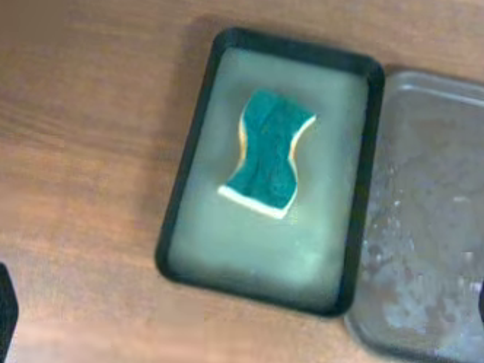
How far must the jaws travel forward to reach the level of the green sponge at (261, 185)?
It's 0.320 metres.
Work out how far left or right the green sponge at (261, 185) is from the claw.
Probably 0.009 metres to the right.
